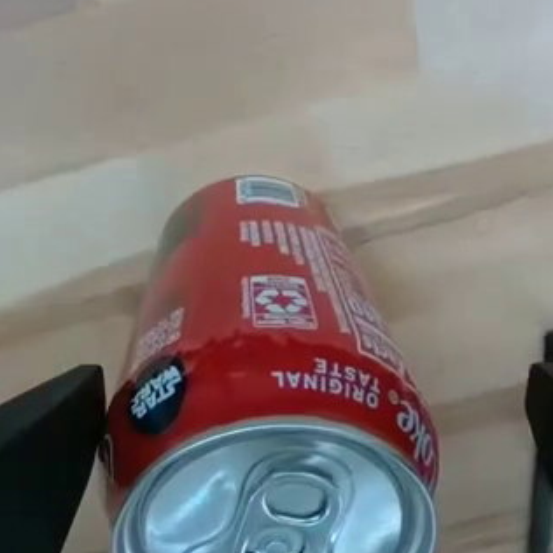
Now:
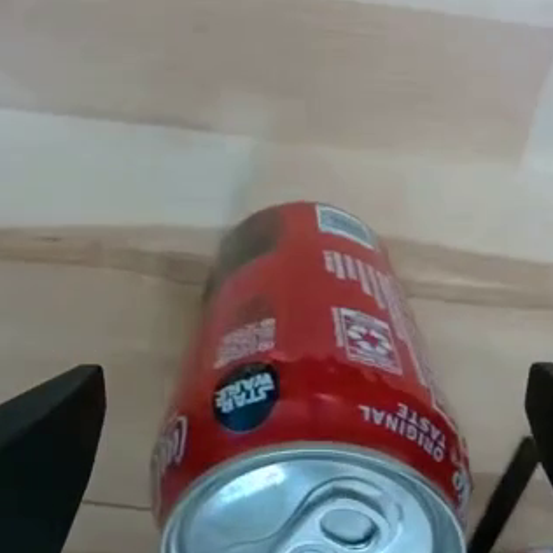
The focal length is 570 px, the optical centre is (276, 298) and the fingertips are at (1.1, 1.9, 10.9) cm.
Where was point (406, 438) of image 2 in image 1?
[330, 394]
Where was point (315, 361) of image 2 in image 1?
[221, 339]
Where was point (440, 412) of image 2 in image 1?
[368, 355]
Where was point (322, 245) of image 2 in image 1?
[239, 218]
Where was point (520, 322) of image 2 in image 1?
[491, 225]
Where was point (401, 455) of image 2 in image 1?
[329, 413]
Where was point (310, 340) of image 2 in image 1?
[216, 319]
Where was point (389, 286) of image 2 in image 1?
[315, 238]
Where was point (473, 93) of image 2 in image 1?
[345, 19]
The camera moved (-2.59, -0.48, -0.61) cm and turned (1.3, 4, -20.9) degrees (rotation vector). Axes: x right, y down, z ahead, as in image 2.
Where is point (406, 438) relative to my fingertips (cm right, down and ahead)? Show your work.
Same point in image 1: (330, 394)
Lens distortion: small
Without the rotation = (330, 394) rotated by (-1.3, -4, 20.9) degrees = (251, 413)
Parallax in x = 251 - 406 = -155 px
Pixels from centre = 251 - 276 = -25 px
Depth = (focal length * move right - pixels from centre * move ahead) / parallax = (570 * (-2.59) - (-25) * (-0.61)) / (-155) = (-1476.3 - 15.25) / (-155) = -1491.55 / (-155) = 9.6 cm
Right of the camera = (x - centre x) * depth / focal length = (406 - 276) * 9.6 / 570 = 2.2 cm
Down from the camera = (y - centre y) * depth / focal length = (438 - 298) * 9.6 / 570 = 2.4 cm
Offset = (right, down, depth) - fingertips = (2.2, 2.4, 9.6) - (1.1, 1.9, 10.9) = (1.1, 0.5, -1.3) cm
Between the fingers? yes
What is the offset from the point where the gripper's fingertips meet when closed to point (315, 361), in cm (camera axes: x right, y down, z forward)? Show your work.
Same point in image 1: (221, 339)
Lens distortion: small
Without the rotation = (221, 339) rotated by (-1.3, -4, 20.9) degrees = (168, 322)
Parallax in x = 168 - 315 = -147 px
Pixels from centre = 168 - 276 = -108 px
Depth = (focal length * move right - pixels from centre * move ahead) / parallax = (570 * (-2.59) - (-108) * (-0.61)) / (-147) = (-1476.3 - 65.88) / (-147) = -1542.18 / (-147) = 10.5 cm
Right of the camera = (x - centre x) * depth / focal length = (315 - 276) * 10.5 / 570 = 0.7 cm
Down from the camera = (y - centre y) * depth / focal length = (361 - 298) * 10.5 / 570 = 1.2 cm
Offset = (right, down, depth) - fingertips = (0.7, 1.2, 10.5) - (1.1, 1.9, 10.9) = (-0.4, -0.7, -0.4) cm
Between the fingers? yes
